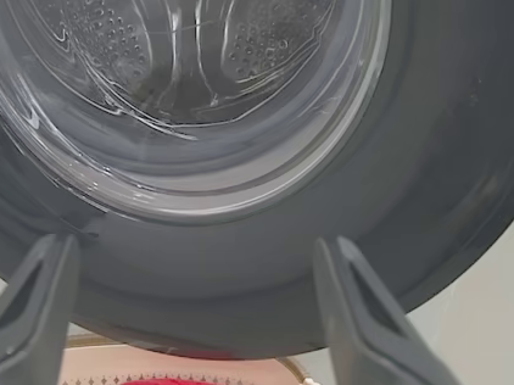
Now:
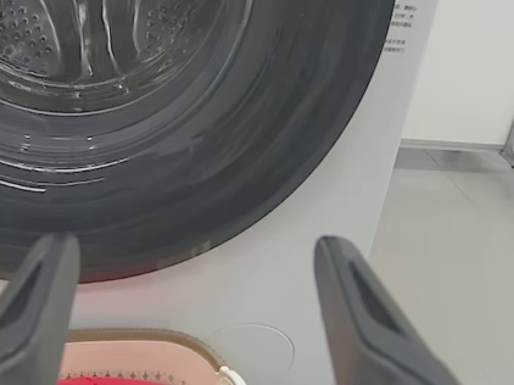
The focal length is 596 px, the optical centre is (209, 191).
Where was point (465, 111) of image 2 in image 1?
out of view
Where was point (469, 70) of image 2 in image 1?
out of view
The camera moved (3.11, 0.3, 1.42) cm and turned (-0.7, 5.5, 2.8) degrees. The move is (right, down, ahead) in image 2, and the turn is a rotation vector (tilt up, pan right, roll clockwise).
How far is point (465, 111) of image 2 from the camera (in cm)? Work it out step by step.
Same point in image 1: out of view, so can't triangulate
Estimated depth ~ 110.3 cm
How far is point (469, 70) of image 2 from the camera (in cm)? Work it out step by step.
Same point in image 1: out of view, so can't triangulate
Estimated depth ~ 105.8 cm
